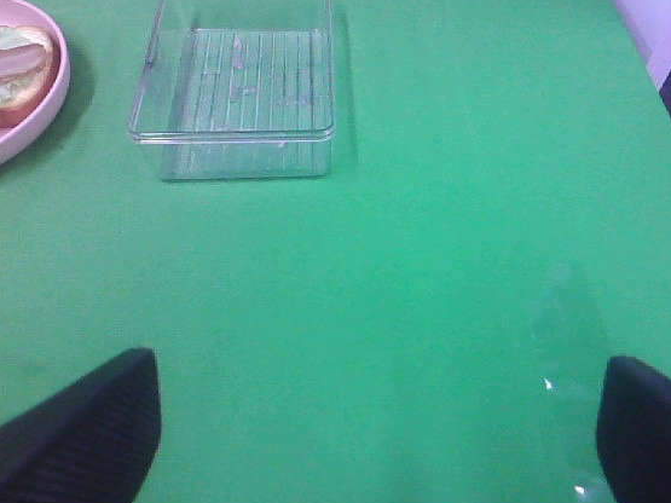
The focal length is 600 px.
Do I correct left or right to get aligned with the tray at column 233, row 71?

Left.

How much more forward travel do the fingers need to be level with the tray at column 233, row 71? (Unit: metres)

Approx. 0.410 m.

